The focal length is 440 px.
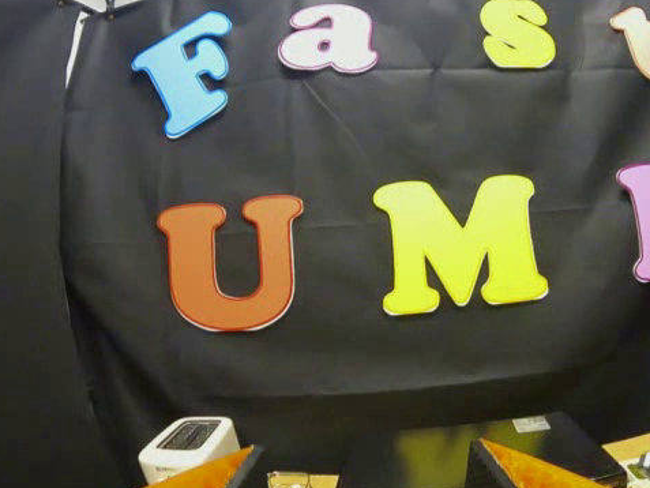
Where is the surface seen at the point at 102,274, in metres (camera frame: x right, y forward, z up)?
(-0.465, 0.822, -0.067)

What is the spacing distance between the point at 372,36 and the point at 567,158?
52.9cm

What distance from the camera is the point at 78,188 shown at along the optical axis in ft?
2.743

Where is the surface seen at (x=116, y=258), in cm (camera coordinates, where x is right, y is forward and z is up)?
(-43.4, 83.1, -2.9)

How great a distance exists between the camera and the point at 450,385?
29.12 inches

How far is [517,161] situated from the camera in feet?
2.672

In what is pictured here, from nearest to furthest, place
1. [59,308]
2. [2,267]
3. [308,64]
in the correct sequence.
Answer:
[2,267]
[59,308]
[308,64]

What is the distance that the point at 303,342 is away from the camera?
0.793 meters

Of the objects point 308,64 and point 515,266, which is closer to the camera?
point 515,266

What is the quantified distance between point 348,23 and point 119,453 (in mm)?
1235

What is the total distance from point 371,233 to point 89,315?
632 millimetres

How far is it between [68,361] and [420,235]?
776 millimetres

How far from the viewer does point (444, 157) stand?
833 millimetres

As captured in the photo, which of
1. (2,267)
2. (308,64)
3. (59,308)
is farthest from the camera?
(308,64)

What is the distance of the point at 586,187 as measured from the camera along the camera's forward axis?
0.775m

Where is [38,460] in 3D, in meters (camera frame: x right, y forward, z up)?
(-0.591, 0.624, -0.471)

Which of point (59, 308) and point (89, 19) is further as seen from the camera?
point (89, 19)

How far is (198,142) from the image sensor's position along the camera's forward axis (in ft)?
2.917

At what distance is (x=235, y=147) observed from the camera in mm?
878

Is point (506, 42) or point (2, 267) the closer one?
point (2, 267)

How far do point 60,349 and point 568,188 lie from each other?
1.108 metres

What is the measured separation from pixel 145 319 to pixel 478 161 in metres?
0.768

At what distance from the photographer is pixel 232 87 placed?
2.950 feet
